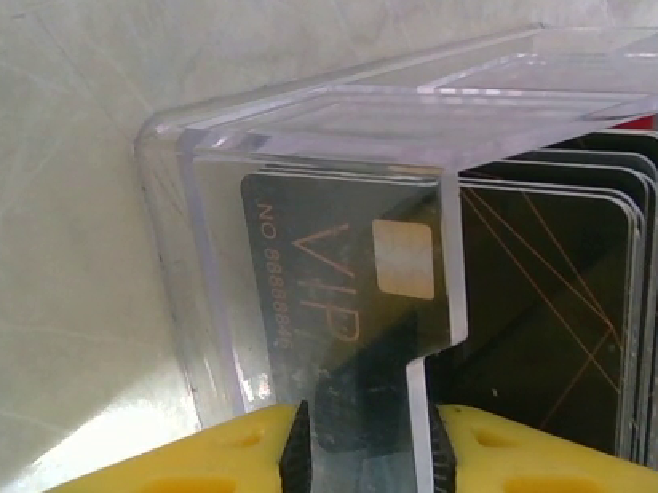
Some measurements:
Query: the depth at the spot at pixel <90, 300> (cm)? Just the number.
Result: 9.4
Query: How far is the spot at pixel <350, 334> from me, looking through this camera (cm)? Just the number.
Result: 9.0
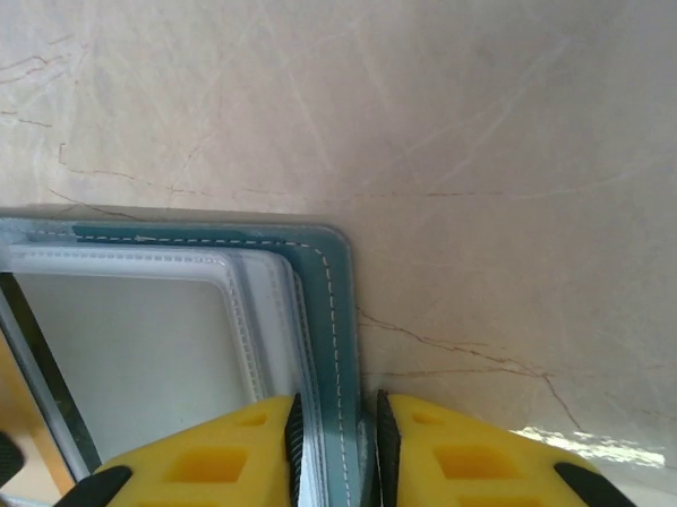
Query: the depth at the spot at pixel <557, 258> (cm)? Just the number.
Result: 6.9
Query: How far is the spot at pixel <627, 190> from me, looking through this camera (cm)? Just the number.
Result: 6.2
